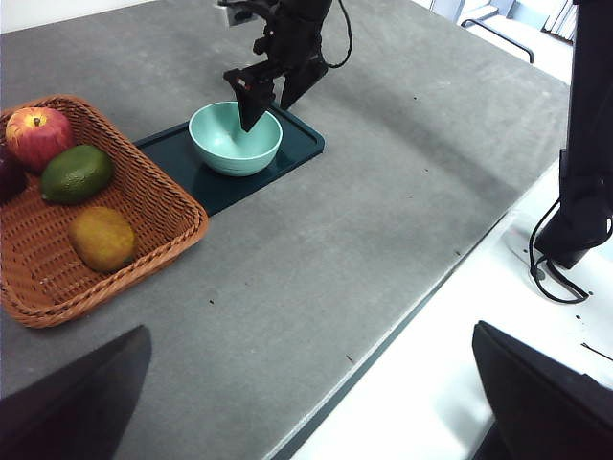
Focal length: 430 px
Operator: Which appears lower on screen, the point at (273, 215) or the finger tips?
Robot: In the picture, the finger tips appear lower than the point at (273, 215).
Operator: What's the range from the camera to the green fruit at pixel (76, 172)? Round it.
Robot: That's 48cm.
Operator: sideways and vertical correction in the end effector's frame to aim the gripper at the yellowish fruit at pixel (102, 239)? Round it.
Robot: Shift 21cm left and 9cm down.
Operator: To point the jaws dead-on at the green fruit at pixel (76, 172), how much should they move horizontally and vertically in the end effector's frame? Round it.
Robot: The gripper should go 26cm left and 4cm down.
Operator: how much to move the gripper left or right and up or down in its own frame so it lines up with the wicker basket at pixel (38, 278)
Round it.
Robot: You'd move 28cm left and 13cm down.
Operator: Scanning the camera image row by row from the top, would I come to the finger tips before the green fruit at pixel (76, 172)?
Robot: No.
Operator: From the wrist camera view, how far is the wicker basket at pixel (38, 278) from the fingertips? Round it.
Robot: Looks like 42cm.
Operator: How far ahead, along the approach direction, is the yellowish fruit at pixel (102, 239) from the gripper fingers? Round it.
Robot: I'd say 29cm.
